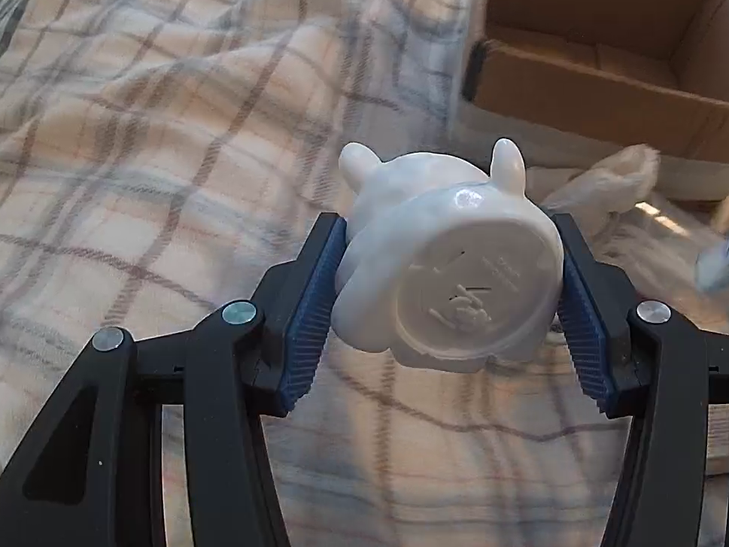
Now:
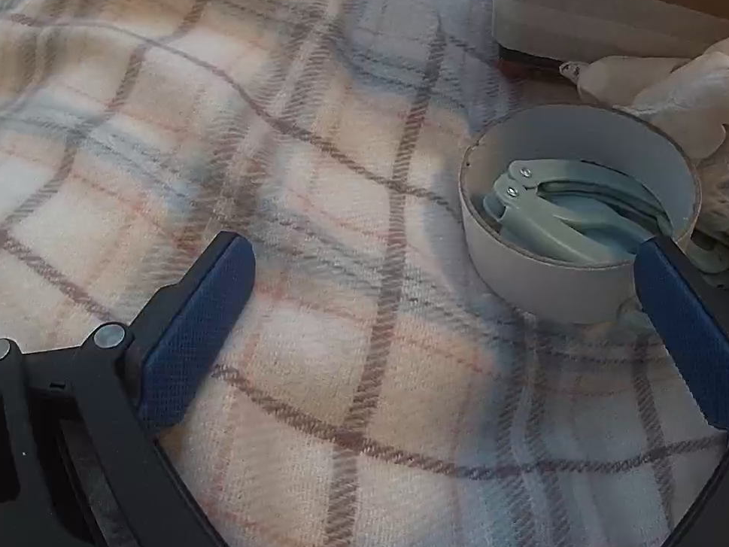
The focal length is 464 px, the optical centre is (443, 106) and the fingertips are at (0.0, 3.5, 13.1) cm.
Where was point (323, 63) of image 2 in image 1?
[335, 164]
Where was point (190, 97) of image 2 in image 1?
[257, 181]
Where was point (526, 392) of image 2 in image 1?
[477, 385]
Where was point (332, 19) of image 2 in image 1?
[338, 133]
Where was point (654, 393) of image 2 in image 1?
[563, 394]
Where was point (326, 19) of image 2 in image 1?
[334, 132]
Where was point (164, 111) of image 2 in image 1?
[241, 189]
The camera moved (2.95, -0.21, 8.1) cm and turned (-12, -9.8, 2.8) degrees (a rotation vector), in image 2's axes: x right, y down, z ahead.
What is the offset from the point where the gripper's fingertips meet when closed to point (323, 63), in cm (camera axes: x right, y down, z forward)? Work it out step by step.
In image 1: (335, 164)
Lens distortion: small
Corrected for the turn = (335, 164) rotated by (12, 9.8, -2.8) degrees = (417, 69)
Parallax in x = 417 - 323 = 94 px
Pixels from centre = 417 - 443 = -26 px
Depth = (focal length × move right - pixels from centre × move ahead) / parallax = (464 × 2.95 - (-26) × 8.1) / 94 = (1368.8 - (-210.6)) / 94 = 1579.4 / 94 = 16.8 cm
Right of the camera ≈ -4.5 cm
Down from the camera ≈ -1.6 cm
From the fingertips = (right, down, depth) - fingertips = (-4.5, -1.6, 16.8) - (0.0, 3.5, 13.1) = (-4.5, -5.1, 3.7) cm
Between the fingers? no
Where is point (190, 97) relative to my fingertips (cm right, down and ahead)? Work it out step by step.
In image 1: (257, 181)
Lens distortion: noticeable, but triangulation still works here
Corrected for the turn = (257, 181) rotated by (12, 9.8, -2.8) degrees = (347, 88)
Parallax in x = 347 - 190 = 157 px
Pixels from centre = 347 - 443 = -96 px
Depth = (focal length × move right - pixels from centre × move ahead) / parallax = (464 × 2.95 - (-96) × 8.1) / 157 = (1368.8 - (-777.6)) / 157 = 2146.4 / 157 = 13.7 cm
Right of the camera ≈ -8.4 cm
Down from the camera ≈ -0.3 cm
From the fingertips = (right, down, depth) - fingertips = (-8.4, -0.3, 13.7) - (0.0, 3.5, 13.1) = (-8.4, -3.8, 0.6) cm
Between the fingers? no
